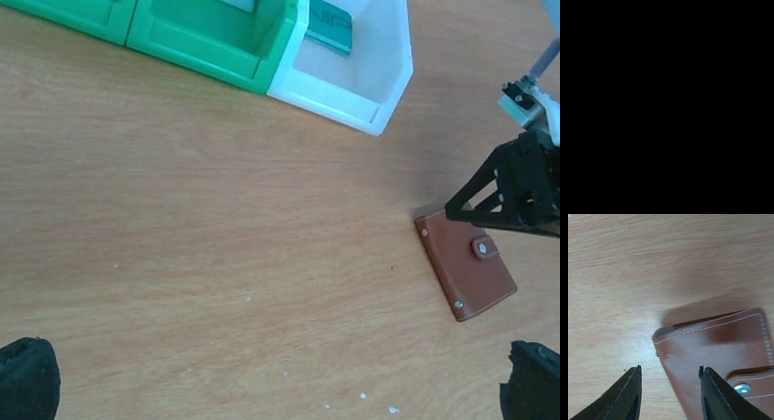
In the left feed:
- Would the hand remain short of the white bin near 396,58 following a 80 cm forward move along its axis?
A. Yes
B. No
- B
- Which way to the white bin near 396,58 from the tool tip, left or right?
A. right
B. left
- A
